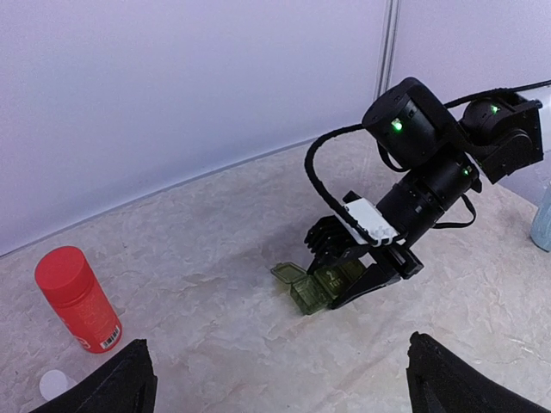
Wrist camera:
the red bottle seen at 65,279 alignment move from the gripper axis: Left 16.9 centimeters and down 5.2 centimeters
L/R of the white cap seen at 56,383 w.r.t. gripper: Left
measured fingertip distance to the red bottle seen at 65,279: 19.9 centimeters
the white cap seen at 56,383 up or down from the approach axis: Down
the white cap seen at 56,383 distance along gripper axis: 2.7 centimeters
